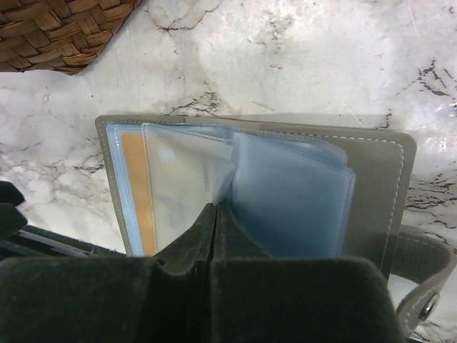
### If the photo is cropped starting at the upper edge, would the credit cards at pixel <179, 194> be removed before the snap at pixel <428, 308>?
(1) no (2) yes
2

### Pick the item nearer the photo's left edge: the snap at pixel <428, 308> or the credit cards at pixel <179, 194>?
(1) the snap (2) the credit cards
2

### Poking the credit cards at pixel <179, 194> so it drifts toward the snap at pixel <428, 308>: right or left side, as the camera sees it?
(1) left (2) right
1

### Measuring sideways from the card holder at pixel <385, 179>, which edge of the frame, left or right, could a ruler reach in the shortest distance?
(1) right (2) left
1

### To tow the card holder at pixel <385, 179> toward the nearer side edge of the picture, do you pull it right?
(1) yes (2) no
1

